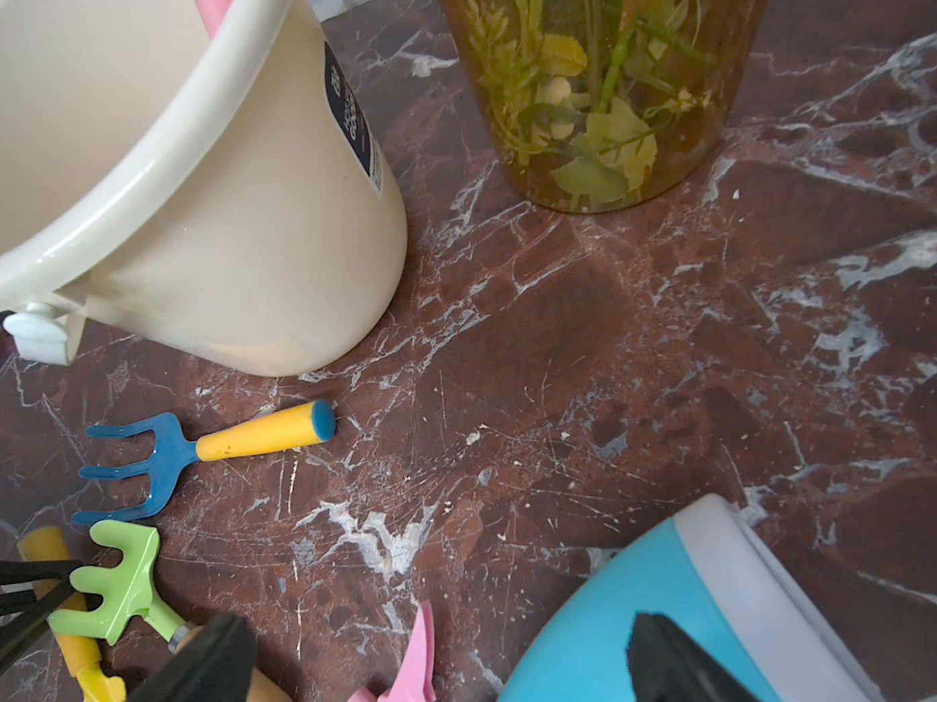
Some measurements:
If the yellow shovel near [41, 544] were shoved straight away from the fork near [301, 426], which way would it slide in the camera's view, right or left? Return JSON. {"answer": "left"}
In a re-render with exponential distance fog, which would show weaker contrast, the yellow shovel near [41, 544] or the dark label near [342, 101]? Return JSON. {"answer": "the yellow shovel"}
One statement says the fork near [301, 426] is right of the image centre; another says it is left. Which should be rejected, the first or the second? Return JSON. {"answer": "the first"}
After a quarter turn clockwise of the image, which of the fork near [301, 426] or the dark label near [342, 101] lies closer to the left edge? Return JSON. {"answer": "the fork"}
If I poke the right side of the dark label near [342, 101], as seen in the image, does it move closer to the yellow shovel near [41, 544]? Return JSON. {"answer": "yes"}
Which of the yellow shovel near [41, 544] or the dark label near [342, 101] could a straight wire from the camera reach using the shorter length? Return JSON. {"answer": "the dark label"}
